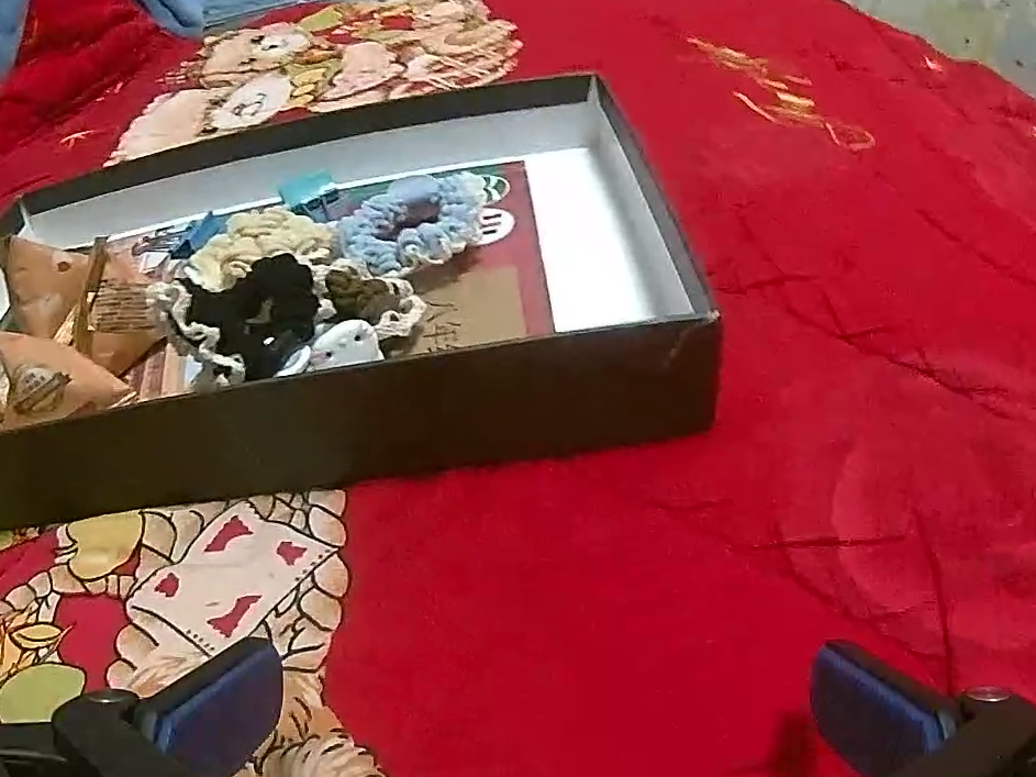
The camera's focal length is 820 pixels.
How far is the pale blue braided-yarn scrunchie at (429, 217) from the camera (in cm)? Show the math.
Real size ~ 5.7 cm
Edge pixels: (338, 242), (482, 206)
Size in the image = sqrt((482 - 338)**2 + (242 - 206)**2) = 148 px
Distance = focal length * real size / size in the image = 820 * 5.7 / 148 = 31.6 cm
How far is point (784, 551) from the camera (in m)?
0.200
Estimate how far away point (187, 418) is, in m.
0.212
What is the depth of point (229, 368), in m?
0.236
